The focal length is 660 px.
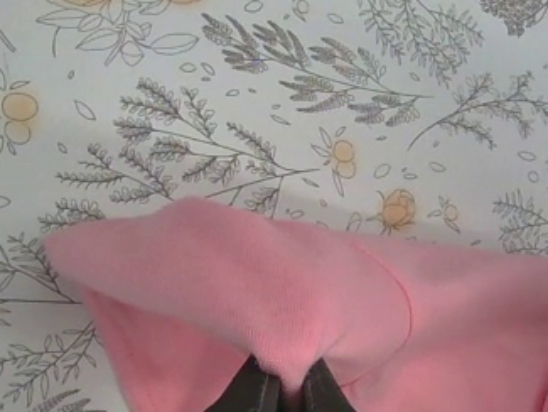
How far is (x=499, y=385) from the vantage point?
0.281 metres

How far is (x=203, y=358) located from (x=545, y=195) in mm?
205

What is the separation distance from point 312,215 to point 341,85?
0.204ft

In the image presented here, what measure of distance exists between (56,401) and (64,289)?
0.044m

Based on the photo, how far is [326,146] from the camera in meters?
0.306

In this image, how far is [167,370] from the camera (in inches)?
10.02

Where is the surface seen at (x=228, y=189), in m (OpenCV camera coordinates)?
(-0.019, -0.006, 0.288)

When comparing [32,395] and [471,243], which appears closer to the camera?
[32,395]

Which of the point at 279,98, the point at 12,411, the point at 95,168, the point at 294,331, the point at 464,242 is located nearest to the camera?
the point at 294,331

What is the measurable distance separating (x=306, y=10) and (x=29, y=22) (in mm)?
119

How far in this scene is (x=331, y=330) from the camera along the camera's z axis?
0.449 feet

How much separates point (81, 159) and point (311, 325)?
165 millimetres

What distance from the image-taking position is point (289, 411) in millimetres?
124

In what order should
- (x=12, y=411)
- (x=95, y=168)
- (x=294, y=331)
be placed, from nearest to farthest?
(x=294, y=331)
(x=12, y=411)
(x=95, y=168)

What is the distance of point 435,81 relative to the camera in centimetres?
33.0

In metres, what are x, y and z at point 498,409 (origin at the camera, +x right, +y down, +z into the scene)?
(0.098, 0.088, 0.278)

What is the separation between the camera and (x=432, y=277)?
26.4 centimetres

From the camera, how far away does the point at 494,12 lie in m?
0.346

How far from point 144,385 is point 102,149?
0.096 meters

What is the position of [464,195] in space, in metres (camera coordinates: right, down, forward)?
(0.095, -0.005, 0.329)

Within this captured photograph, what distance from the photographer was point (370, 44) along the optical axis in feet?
1.049

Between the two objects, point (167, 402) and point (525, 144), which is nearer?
point (167, 402)

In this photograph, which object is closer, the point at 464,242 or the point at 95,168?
the point at 95,168
